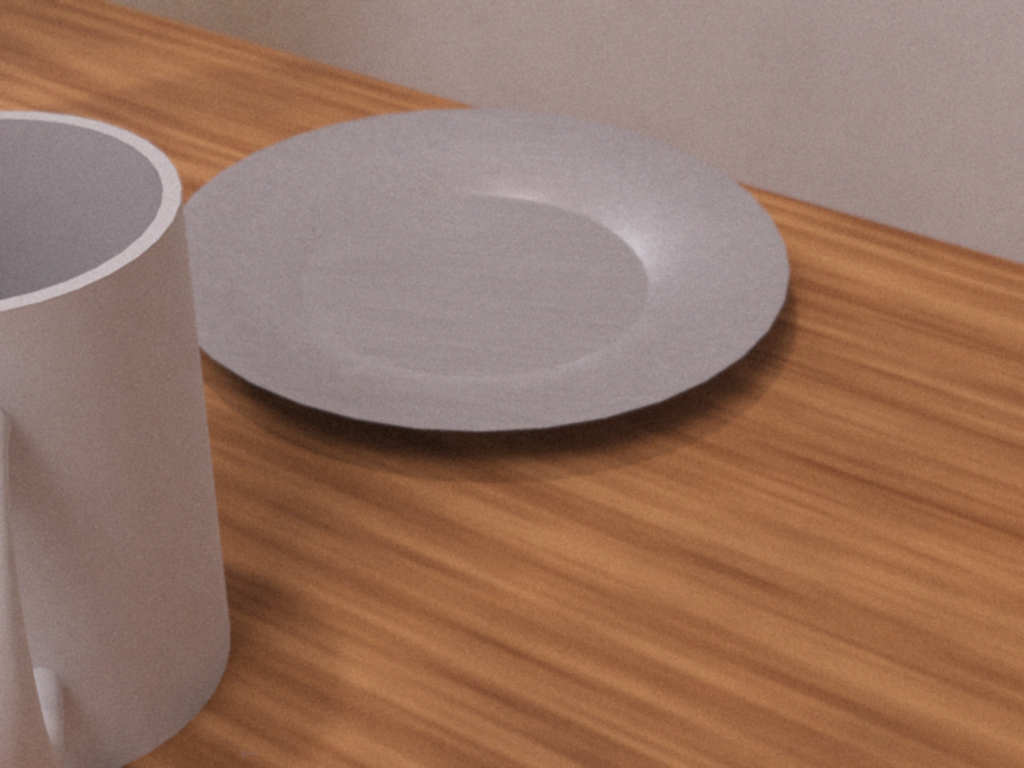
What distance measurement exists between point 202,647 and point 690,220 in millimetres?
207

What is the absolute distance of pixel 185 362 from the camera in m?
0.28

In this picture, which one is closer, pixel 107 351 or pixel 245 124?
pixel 107 351

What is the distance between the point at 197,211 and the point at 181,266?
18.0cm

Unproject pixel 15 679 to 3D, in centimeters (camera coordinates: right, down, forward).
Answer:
(-7.3, 4.3, 23.9)

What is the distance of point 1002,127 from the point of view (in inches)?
21.81

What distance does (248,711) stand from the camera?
1.043ft

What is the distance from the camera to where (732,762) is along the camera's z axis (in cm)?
30.9

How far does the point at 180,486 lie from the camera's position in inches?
11.38

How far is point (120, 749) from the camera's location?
0.30m

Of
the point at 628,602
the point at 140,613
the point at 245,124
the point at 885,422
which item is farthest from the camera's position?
the point at 245,124

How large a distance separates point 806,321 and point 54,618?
0.753 feet

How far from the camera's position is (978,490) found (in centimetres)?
37.9

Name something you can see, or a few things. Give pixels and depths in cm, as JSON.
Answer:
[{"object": "plate", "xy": [479, 269], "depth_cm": 44.8}]

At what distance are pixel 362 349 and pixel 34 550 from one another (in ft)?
0.51

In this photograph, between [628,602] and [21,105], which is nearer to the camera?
[628,602]

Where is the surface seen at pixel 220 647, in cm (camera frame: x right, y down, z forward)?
(-5.8, 5.2, 32.2)

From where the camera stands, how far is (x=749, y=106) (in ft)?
1.98
